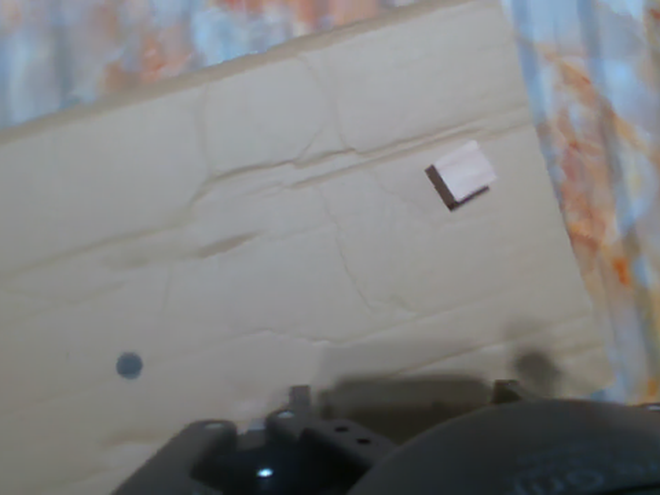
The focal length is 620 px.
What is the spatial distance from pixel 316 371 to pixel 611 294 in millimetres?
208

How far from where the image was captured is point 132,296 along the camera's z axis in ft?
1.373

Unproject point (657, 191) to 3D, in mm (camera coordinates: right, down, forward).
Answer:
(225, -38, 442)

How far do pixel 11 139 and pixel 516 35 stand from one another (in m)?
0.355

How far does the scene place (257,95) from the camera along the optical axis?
0.423 meters

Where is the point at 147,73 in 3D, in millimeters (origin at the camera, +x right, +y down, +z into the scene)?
(-127, -121, 428)

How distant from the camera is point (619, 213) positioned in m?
0.440

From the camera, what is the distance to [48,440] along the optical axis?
0.413 metres

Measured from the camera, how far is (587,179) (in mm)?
440

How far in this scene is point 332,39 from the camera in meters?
0.427

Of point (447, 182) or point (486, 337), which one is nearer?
point (447, 182)

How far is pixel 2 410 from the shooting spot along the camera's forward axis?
1.349ft

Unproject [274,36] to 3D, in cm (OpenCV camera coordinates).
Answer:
(-3.9, -14.7, 43.2)

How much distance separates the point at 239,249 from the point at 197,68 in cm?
13.0

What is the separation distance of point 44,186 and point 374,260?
0.756 ft

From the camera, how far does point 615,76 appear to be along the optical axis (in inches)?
17.42

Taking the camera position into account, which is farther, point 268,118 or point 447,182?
point 268,118

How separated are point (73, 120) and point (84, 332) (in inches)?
5.71

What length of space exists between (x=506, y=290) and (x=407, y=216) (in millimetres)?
83

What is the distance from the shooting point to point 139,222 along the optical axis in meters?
0.419
